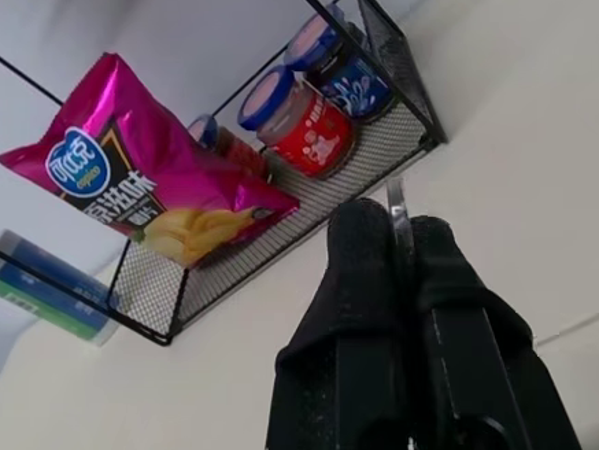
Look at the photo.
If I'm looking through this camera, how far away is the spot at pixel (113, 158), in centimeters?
Depth: 39.5 centimeters.
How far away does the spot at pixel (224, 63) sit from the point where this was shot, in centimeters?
The depth is 57.4 centimeters.
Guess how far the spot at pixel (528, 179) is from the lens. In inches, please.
Roughly 11.3 inches.
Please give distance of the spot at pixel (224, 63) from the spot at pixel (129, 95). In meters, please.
That's roughly 0.210 meters.
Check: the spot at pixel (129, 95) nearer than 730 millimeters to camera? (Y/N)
Y
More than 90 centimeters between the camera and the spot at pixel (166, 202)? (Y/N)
N
